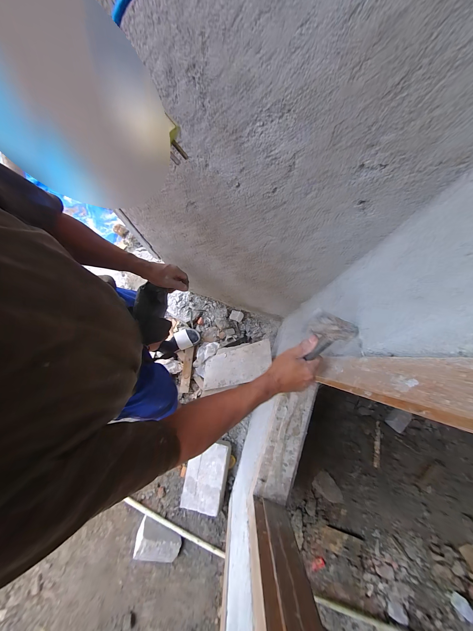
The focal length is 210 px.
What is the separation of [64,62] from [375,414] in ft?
4.966

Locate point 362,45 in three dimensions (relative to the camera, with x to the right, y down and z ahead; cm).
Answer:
(9.9, -21.3, 16.7)

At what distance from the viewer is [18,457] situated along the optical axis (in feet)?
0.542

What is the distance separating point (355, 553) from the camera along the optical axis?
3.292ft

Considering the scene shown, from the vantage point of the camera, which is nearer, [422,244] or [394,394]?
[394,394]

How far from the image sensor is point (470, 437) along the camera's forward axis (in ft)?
3.615

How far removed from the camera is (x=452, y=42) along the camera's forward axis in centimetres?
15.3

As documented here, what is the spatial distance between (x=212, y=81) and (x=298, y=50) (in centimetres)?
9.2

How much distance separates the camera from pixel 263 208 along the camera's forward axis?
0.378 m

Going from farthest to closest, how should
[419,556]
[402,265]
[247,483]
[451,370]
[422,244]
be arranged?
1. [419,556]
2. [247,483]
3. [402,265]
4. [422,244]
5. [451,370]

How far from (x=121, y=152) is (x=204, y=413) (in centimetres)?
46.2

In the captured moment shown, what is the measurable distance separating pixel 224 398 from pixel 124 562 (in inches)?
51.59

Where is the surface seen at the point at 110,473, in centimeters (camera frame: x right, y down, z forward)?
(-13.6, 17.0, 22.7)

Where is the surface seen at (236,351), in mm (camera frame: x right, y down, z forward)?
(1, 189, 1115)

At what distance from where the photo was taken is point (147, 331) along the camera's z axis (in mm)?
529

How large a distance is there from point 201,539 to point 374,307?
1.375 metres

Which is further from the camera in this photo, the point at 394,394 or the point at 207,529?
the point at 207,529

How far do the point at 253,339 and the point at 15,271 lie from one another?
1119 millimetres

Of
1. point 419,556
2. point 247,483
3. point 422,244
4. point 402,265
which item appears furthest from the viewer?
point 419,556

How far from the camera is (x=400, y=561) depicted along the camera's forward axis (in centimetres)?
99.6

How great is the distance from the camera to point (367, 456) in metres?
1.074

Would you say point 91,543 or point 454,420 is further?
point 91,543

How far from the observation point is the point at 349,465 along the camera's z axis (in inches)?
42.21
